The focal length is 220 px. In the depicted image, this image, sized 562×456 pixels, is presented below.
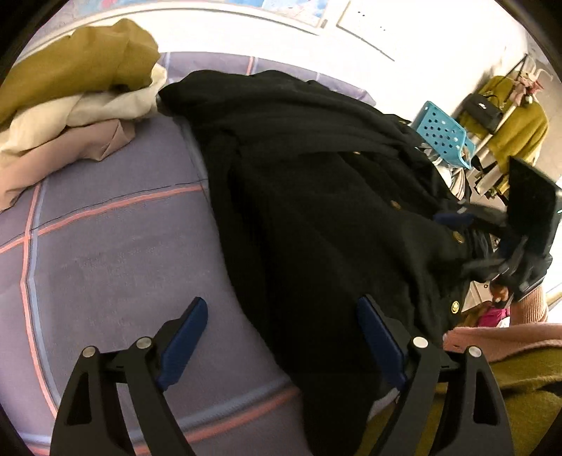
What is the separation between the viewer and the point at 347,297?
111mm

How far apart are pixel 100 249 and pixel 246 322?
105 mm

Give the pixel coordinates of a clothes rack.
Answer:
(496, 129)

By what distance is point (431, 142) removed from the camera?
0.671 m

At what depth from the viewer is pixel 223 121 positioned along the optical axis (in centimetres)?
17.1

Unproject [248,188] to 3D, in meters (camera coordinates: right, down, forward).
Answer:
(-0.023, -0.032, 0.143)

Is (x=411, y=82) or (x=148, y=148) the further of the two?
(x=411, y=82)

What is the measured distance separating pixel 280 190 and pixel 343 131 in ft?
0.434

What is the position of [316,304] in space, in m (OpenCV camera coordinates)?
(0.018, 0.037, 0.110)

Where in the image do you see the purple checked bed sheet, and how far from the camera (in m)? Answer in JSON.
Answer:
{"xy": [105, 246], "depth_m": 0.106}

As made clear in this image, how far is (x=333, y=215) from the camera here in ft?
0.510

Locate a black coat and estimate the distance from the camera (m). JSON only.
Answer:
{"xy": [316, 210], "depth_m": 0.156}

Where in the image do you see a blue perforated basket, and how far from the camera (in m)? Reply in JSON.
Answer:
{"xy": [443, 137], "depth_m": 0.616}

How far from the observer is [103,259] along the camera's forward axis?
10.1cm

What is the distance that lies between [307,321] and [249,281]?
4.1cm

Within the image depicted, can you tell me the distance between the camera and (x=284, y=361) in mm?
108

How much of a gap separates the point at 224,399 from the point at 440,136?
98.1cm

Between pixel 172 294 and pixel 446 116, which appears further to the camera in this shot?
pixel 446 116

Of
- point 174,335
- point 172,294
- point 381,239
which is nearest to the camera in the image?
point 174,335

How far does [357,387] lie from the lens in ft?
0.299

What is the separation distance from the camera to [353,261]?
13.9 centimetres
